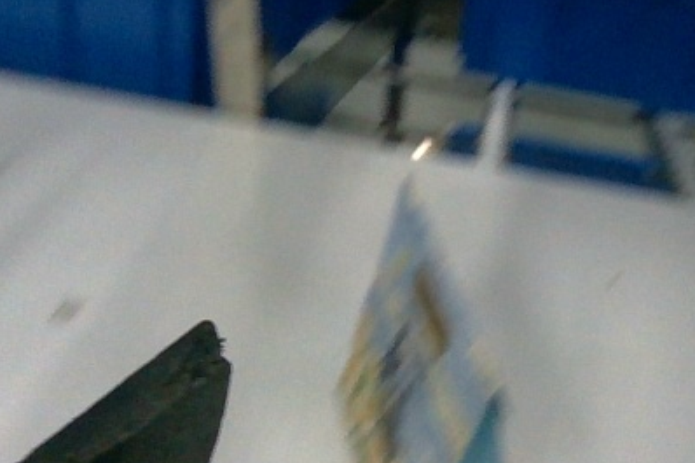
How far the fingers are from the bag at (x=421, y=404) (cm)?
21.6 centimetres
